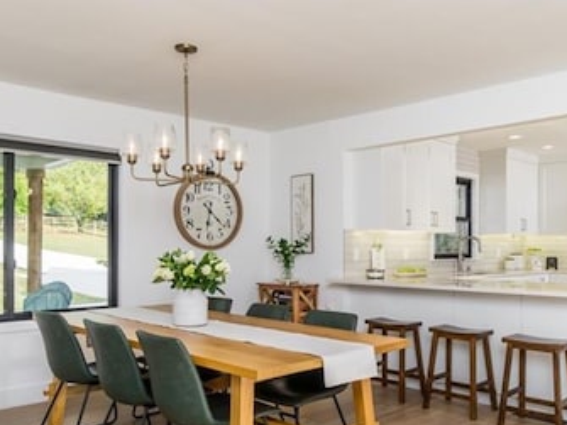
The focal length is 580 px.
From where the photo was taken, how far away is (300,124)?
18.8ft

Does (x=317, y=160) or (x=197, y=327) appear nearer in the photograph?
(x=197, y=327)

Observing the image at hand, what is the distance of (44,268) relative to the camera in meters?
4.81

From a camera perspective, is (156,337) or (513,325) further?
(513,325)

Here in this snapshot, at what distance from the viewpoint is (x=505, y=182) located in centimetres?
685

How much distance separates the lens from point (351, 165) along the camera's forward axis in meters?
5.48

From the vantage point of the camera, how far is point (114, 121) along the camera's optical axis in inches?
201

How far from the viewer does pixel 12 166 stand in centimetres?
468

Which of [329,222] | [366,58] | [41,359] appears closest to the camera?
[366,58]

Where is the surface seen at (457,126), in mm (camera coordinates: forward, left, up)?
(4440, -1359, 668)

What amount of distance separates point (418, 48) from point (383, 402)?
2.61 m

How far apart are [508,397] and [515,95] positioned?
2150mm

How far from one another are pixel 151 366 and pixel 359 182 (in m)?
3.25

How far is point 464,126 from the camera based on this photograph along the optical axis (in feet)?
14.4

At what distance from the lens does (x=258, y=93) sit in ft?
15.1

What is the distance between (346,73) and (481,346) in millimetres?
2301

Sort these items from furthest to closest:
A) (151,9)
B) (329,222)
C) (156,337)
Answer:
(329,222), (151,9), (156,337)

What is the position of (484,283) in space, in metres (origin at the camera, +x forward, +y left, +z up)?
(4.70, -1.69, -0.60)

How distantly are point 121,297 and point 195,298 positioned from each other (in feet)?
5.69

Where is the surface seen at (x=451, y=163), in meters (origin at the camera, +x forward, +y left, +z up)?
(5.96, -1.76, 0.51)

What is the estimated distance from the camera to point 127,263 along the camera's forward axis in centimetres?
511

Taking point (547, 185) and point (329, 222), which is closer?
point (329, 222)

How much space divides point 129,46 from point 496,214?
499 cm
